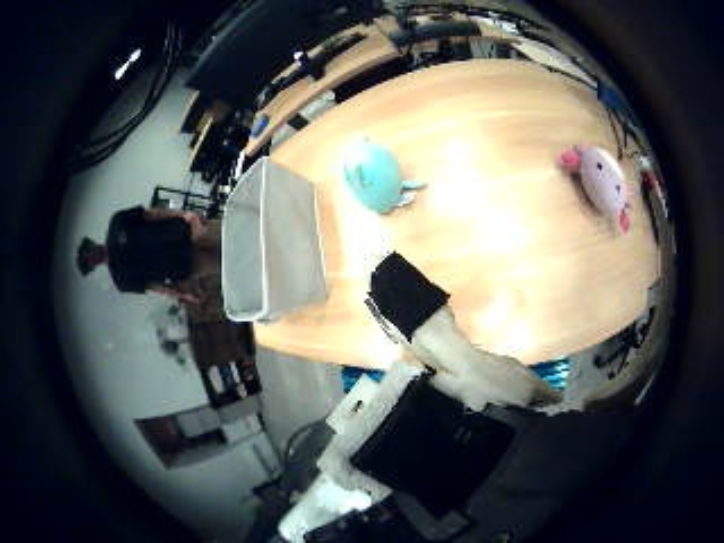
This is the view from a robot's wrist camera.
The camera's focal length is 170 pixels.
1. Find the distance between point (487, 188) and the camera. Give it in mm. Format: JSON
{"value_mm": 232}
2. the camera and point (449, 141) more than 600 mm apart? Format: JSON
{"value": false}
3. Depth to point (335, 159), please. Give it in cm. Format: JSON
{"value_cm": 40.1}
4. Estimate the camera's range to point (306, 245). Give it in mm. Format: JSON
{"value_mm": 360}
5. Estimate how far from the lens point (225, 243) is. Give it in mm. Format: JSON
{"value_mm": 387}
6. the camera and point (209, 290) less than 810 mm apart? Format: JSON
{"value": false}
